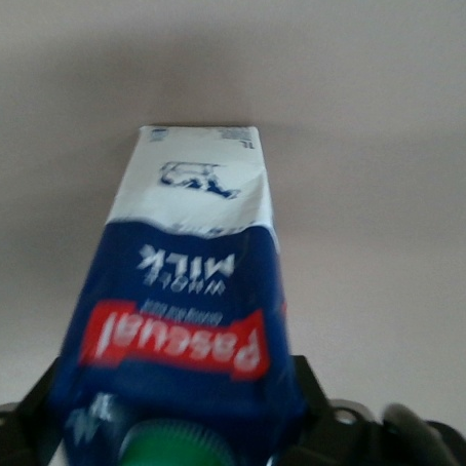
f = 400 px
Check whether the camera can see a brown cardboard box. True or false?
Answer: false
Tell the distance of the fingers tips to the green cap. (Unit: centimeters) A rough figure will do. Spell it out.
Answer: seven centimetres
